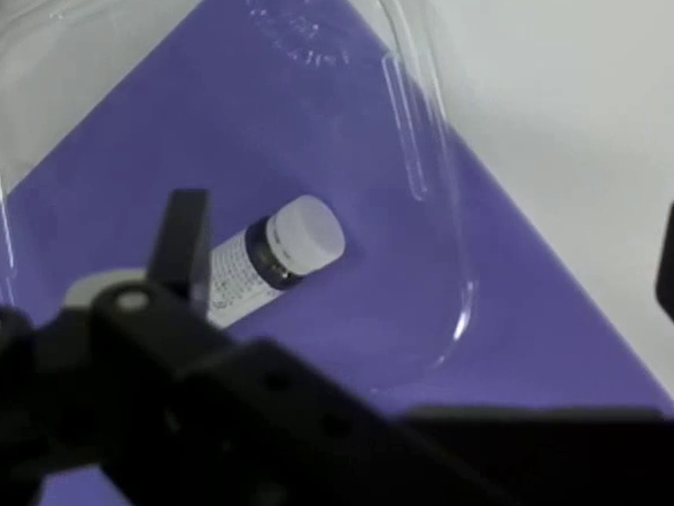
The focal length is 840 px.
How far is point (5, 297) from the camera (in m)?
0.345
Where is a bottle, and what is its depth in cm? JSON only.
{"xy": [291, 243], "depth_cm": 25.5}
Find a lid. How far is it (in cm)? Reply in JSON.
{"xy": [224, 70], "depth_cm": 27.5}
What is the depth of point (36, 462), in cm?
11.3
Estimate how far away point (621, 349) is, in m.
0.249
